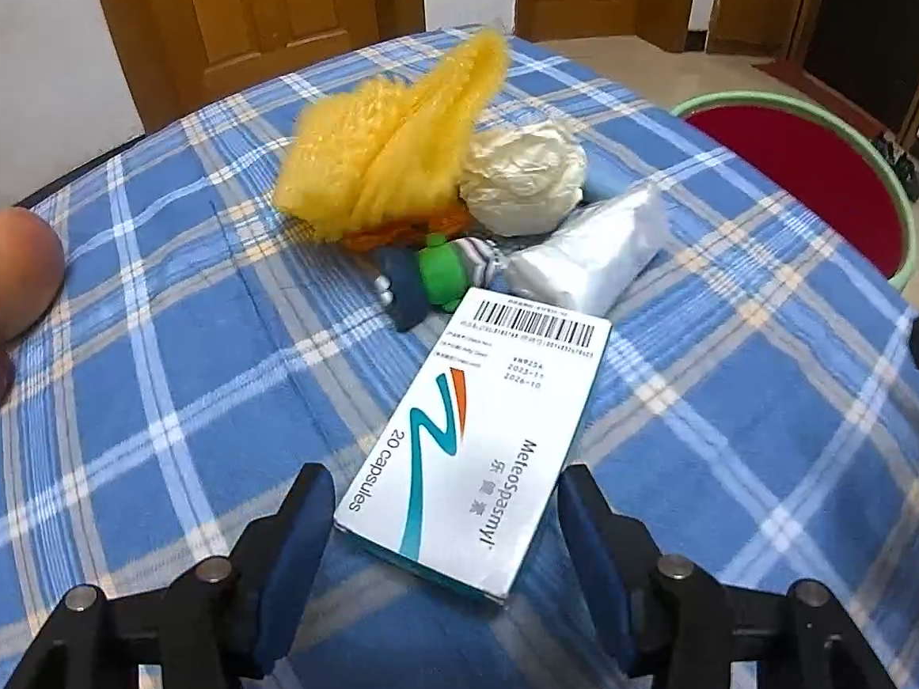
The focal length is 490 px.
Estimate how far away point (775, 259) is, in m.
0.197
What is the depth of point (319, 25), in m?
1.418
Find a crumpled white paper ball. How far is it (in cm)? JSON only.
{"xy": [525, 179], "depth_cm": 16.3}
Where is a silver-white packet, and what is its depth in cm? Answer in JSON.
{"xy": [592, 258], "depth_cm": 16.4}
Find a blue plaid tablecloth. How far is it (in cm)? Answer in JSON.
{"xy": [180, 396], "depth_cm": 16.4}
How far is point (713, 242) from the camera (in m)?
0.203
